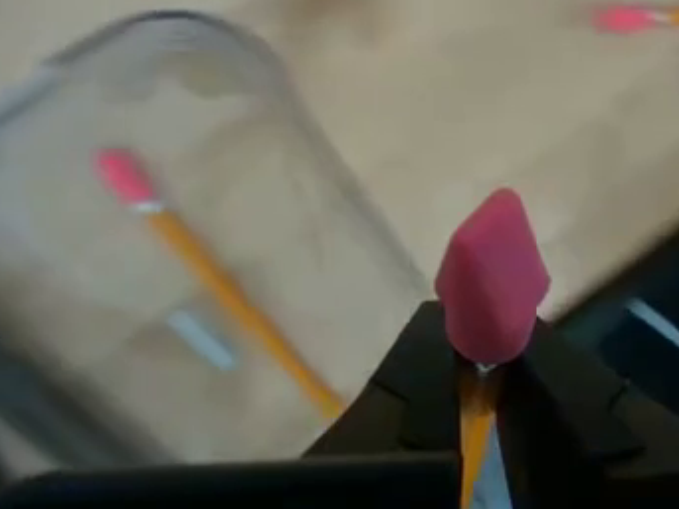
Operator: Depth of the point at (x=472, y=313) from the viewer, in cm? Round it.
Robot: 8 centimetres.
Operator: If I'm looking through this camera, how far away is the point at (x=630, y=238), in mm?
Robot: I'd estimate 360 millimetres.
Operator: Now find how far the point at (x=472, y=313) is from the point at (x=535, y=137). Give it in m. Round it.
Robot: approx 0.26 metres
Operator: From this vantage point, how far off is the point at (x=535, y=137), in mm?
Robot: Estimated at 321 millimetres.
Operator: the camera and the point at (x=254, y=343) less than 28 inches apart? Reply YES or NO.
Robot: YES
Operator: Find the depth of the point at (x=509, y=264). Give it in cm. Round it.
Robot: Close to 8 centimetres.
